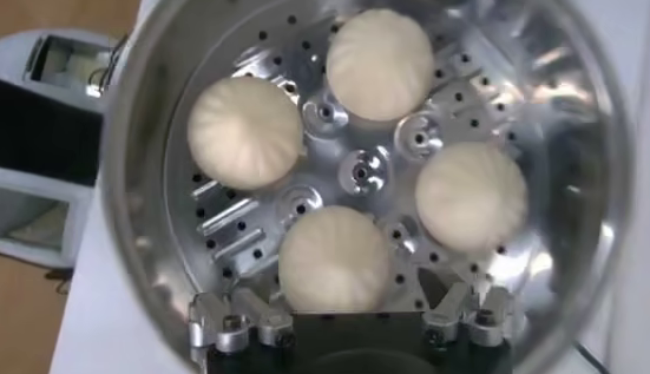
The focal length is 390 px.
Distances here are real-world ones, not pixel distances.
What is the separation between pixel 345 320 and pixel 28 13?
1.526m

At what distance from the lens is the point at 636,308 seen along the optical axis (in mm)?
406

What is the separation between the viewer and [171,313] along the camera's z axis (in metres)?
0.208

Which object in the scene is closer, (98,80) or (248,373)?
(248,373)

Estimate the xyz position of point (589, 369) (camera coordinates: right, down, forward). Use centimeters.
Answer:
(29.0, 20.0, 40.8)

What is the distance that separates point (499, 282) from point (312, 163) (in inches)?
6.14

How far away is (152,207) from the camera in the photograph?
0.255 metres

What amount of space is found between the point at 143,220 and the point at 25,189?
0.899 m

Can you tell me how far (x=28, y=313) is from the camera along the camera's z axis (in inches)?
44.53

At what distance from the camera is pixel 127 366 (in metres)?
0.410

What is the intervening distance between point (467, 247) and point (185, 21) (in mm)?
228

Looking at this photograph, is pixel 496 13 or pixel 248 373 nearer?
pixel 248 373

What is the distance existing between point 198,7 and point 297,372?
217 millimetres

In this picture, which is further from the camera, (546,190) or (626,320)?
(626,320)

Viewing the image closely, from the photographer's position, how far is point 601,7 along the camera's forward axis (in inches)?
17.40

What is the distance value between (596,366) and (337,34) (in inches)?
17.23

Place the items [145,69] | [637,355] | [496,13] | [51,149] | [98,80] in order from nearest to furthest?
[145,69] < [496,13] < [637,355] < [51,149] < [98,80]

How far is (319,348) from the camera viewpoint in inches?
5.63

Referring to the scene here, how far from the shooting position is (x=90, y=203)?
0.918 m

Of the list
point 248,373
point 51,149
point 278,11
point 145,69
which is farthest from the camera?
point 51,149

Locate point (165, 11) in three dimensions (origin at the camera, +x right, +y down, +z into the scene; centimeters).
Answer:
(-9.0, -9.9, 22.3)

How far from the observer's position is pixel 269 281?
275 millimetres

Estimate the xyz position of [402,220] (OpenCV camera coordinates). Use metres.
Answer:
(0.056, 0.024, 0.277)
